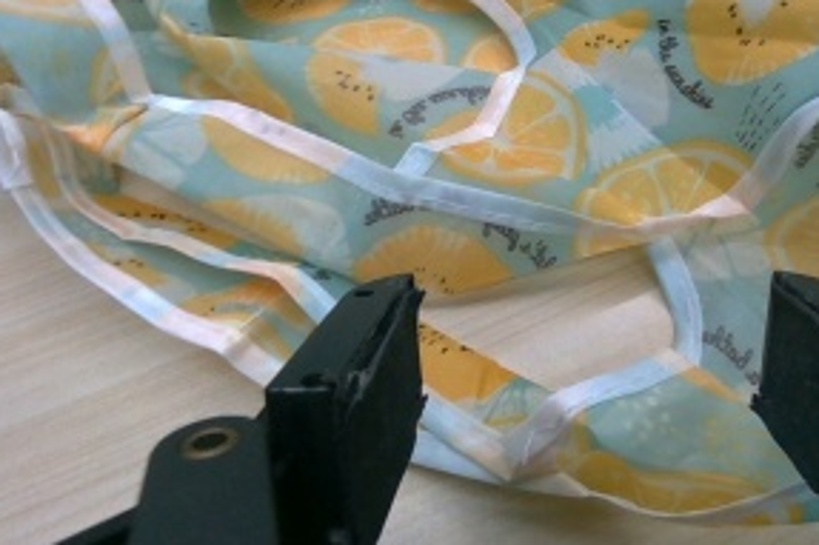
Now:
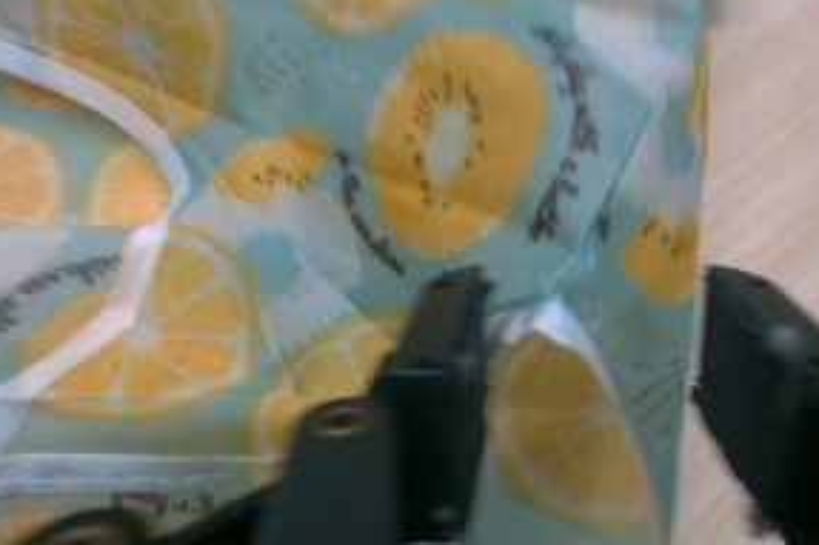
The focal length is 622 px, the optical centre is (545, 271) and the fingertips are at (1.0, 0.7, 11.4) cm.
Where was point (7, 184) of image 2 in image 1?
[409, 51]
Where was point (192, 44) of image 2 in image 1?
out of view
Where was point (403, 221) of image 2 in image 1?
[718, 62]
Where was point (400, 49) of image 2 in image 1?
out of view
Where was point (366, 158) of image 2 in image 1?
[685, 21]
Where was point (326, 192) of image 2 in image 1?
[644, 52]
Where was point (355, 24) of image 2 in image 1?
out of view
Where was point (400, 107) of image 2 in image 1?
out of view
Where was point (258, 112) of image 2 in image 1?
[594, 2]
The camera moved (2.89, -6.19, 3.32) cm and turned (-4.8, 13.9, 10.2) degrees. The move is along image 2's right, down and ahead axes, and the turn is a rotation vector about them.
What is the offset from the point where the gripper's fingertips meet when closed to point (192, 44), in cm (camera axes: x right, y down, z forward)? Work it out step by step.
Same point in image 1: out of view, so can't triangulate
Depth by eye ≈ 15.7 cm
Right of the camera = (x − centre x) × depth ÷ focal length = (192 − 545) × 15.7 ÷ 622 = -8.9 cm
Down from the camera = (y − centre y) × depth ÷ focal length = (44 − 271) × 15.7 ÷ 622 = -5.7 cm
Offset = (right, down, depth) − fingertips = (-8.9, -5.7, 15.7) − (1.0, 0.7, 11.4) = (-9.9, -6.4, 4.3) cm
Would closing now pinch that exact spot? no
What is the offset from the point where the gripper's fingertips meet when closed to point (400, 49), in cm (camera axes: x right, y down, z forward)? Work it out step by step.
Same point in image 1: out of view, so can't triangulate
Depth by eye ≈ 14.9 cm
Right of the camera = (x − centre x) × depth ÷ focal length = (400 − 545) × 14.9 ÷ 622 = -3.5 cm
Down from the camera = (y − centre y) × depth ÷ focal length = (49 − 271) × 14.9 ÷ 622 = -5.3 cm
Offset = (right, down, depth) − fingertips = (-3.5, -5.3, 14.9) − (1.0, 0.7, 11.4) = (-4.5, -6.0, 3.5) cm
Would closing now pinch that exact spot? no
